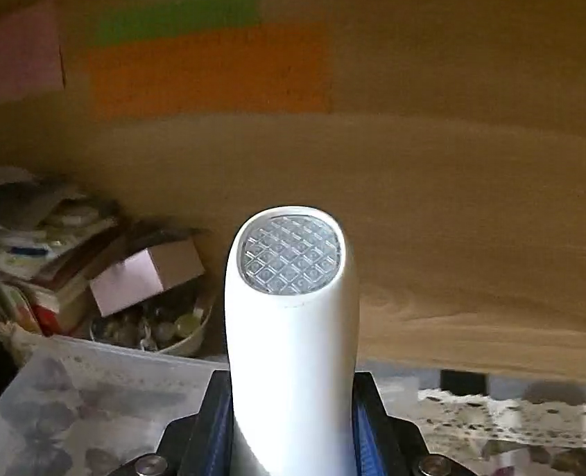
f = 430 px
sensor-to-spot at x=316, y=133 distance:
30.1 cm
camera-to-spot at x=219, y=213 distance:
35.4 cm
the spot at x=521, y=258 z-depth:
29.7 cm
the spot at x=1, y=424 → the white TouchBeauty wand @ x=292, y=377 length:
32.2 cm
